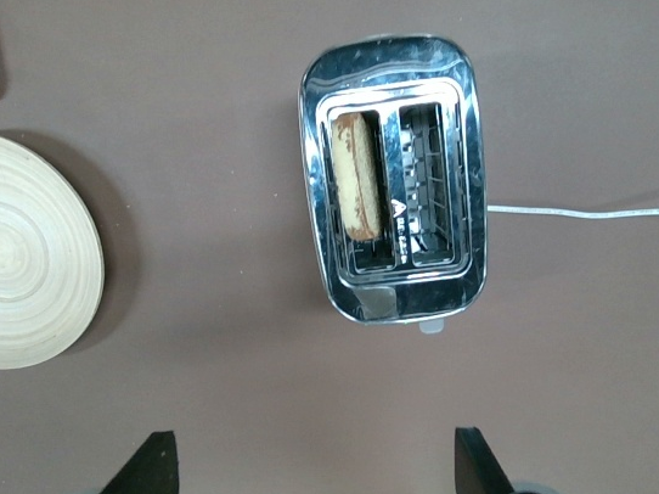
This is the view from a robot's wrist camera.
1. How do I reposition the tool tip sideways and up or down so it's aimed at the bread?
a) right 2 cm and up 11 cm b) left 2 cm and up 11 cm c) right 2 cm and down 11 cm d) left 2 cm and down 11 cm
a
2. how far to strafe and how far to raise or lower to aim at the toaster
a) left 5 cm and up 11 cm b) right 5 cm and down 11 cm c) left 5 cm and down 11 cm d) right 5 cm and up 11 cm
d
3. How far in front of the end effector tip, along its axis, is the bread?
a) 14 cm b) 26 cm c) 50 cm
b
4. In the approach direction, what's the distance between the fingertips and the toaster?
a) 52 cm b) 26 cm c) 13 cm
b
